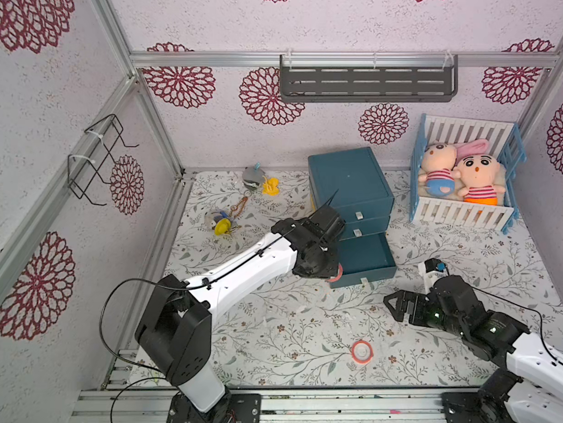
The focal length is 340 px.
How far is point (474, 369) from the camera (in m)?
0.82
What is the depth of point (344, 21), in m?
0.90
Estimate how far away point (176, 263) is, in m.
1.00
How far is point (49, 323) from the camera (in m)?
0.70
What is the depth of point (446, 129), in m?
1.13
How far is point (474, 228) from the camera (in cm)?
107.6
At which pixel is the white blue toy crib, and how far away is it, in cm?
(464, 172), 104.3 cm
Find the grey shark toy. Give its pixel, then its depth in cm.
(253, 177), 114.6 cm
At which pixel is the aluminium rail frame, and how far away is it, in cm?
(330, 417), 75.2 cm
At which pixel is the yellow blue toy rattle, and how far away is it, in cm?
(238, 210), 111.9 cm
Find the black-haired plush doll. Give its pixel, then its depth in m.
(477, 170), 1.026 m
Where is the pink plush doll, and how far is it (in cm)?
(438, 175), 106.1 cm
